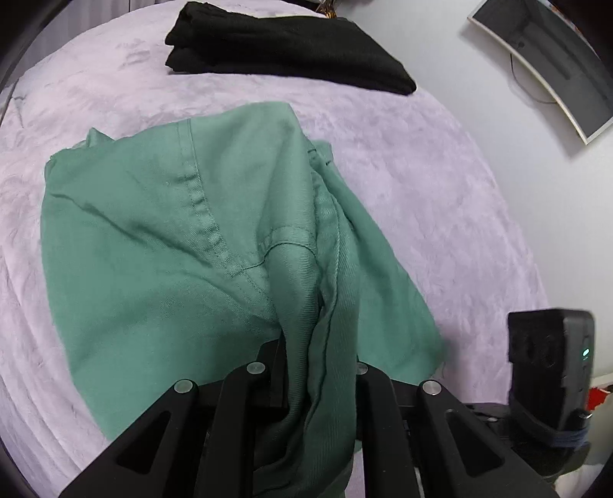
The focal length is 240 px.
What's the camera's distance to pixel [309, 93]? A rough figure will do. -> The estimated depth of pixel [309, 93] from the camera is 29 cm.
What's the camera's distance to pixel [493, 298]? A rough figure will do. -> The estimated depth of pixel [493, 298] from the camera is 26 cm.
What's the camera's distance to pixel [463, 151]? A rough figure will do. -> The estimated depth of pixel [463, 151] from the camera is 35 cm.
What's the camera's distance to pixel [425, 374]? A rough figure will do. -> The estimated depth of pixel [425, 374] from the camera is 17 cm.
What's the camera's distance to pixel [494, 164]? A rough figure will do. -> The estimated depth of pixel [494, 164] from the camera is 36 cm.
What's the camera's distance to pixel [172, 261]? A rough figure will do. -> The estimated depth of pixel [172, 261] from the camera is 14 cm.
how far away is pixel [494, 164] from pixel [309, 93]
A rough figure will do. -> The estimated distance from pixel [494, 164] to pixel [309, 93] is 41 cm.
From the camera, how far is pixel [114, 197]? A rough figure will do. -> The range from the camera to pixel [114, 197] is 13 cm.
